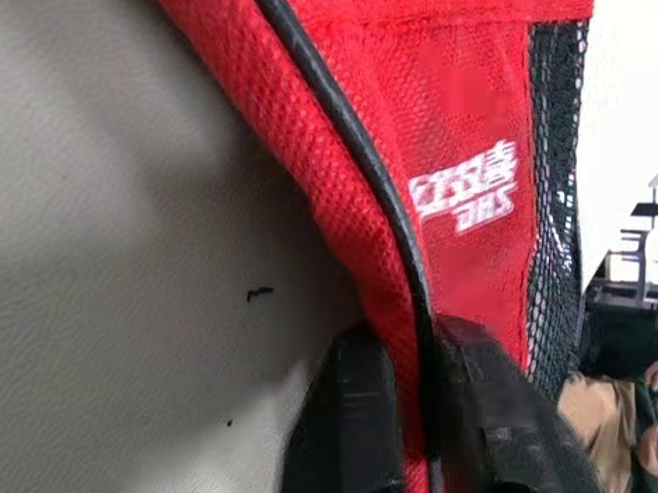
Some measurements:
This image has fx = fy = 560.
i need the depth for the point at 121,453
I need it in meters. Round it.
The camera is 0.09 meters from the point at 121,453.

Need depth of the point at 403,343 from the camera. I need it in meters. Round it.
Roughly 0.08 meters.

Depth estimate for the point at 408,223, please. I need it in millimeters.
It's about 78 millimeters away.

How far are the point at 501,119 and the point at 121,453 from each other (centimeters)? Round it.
Somewhere around 11 centimeters.

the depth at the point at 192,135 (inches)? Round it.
3 inches, roughly.

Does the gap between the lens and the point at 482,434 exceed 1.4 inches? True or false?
True.

